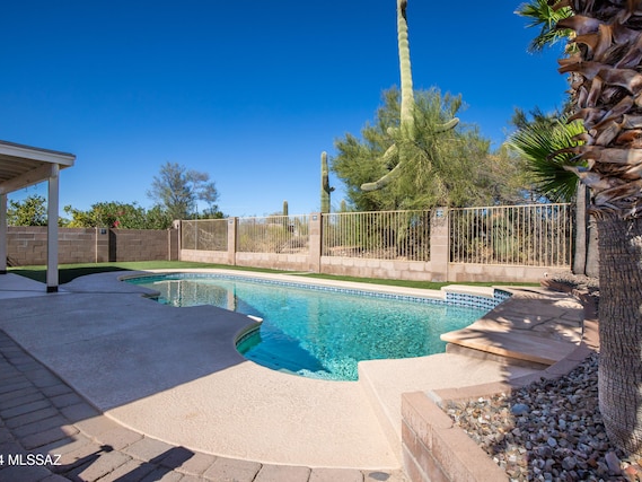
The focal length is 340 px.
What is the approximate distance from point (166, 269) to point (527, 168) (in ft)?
41.1

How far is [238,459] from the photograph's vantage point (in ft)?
6.60

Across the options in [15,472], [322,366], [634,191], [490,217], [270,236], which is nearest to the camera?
[634,191]

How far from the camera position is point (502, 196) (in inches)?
447

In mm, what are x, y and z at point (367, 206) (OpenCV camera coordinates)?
(1930, -1459, 14100)

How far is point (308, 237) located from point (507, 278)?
7.08 m

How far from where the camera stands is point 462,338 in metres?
3.87

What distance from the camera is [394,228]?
440 inches

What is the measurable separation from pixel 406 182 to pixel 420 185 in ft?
1.60

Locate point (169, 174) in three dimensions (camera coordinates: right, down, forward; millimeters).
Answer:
(-15279, -6755, 34541)

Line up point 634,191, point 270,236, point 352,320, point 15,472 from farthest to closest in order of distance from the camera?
point 270,236, point 352,320, point 15,472, point 634,191

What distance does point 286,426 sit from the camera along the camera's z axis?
7.87ft

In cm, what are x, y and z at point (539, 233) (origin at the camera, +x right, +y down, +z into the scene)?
(557, -21, 860)

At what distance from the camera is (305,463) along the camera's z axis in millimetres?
1988

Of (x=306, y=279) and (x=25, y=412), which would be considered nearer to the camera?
(x=25, y=412)

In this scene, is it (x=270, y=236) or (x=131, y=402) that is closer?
(x=131, y=402)

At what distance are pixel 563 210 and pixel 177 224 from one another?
17.4 metres

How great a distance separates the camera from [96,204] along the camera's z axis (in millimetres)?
21926

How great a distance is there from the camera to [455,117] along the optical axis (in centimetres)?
1109

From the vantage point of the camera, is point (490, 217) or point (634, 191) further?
point (490, 217)

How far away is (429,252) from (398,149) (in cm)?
370

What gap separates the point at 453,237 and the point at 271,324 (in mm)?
6223

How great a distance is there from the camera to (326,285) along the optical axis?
9.77m
